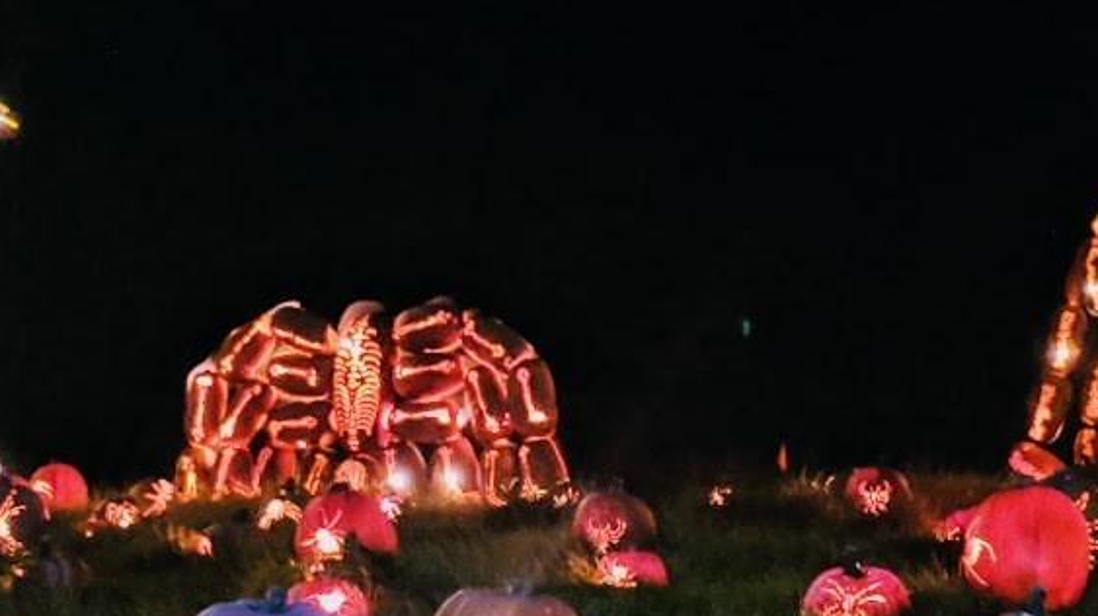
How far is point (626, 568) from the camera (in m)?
7.559
